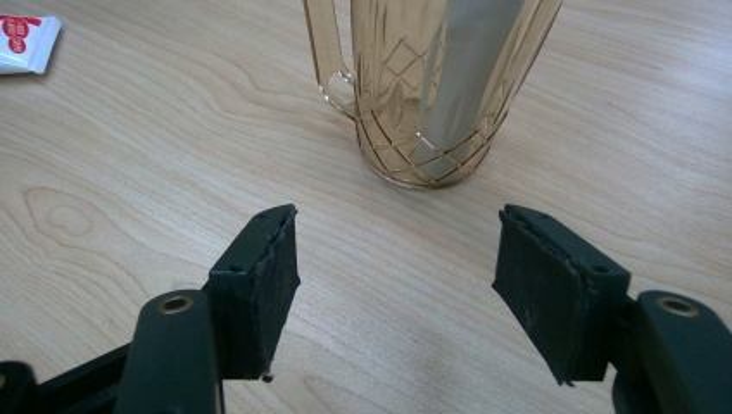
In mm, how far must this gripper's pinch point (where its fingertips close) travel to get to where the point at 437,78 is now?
60

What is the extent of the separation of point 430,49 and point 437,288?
0.094 metres

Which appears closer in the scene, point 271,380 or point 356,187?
point 271,380

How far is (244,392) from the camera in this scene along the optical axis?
0.134 meters

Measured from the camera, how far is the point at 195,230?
6.76 inches

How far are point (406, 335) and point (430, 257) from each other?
3.7 centimetres

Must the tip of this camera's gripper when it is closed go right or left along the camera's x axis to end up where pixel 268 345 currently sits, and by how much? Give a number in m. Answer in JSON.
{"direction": "left", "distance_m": 0.029}

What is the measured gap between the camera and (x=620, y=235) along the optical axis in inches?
6.95

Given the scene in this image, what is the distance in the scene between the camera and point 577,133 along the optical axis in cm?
21.5

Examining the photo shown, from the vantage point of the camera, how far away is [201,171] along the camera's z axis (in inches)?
7.51

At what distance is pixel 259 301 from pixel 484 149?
0.141m

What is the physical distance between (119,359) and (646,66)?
1.068ft

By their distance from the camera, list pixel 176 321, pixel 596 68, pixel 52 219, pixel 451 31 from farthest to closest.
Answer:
pixel 596 68 > pixel 52 219 > pixel 451 31 > pixel 176 321

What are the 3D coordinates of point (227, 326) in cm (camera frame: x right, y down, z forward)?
(-2.6, 2.2, 7.0)

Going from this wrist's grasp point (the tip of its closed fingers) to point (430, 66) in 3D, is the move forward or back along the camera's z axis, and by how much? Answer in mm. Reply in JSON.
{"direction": "forward", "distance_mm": 18}

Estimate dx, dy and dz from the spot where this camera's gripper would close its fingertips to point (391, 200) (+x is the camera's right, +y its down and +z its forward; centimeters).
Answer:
(0.4, -0.9, 7.2)

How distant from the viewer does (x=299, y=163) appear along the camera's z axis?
19.6cm

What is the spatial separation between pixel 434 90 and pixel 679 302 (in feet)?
0.328

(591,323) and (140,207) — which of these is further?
(140,207)

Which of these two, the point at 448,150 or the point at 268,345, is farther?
the point at 448,150

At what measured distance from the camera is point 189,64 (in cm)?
24.0

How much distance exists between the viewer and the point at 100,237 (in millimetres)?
168

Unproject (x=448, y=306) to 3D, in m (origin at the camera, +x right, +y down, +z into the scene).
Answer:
(0.034, 0.041, 0.155)

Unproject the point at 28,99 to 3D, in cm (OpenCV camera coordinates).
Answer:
(-19.6, -6.3, 21.7)

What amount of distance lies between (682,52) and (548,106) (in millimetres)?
130

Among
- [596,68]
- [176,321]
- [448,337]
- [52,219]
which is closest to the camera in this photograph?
[176,321]

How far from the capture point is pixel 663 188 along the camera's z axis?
19.4 cm
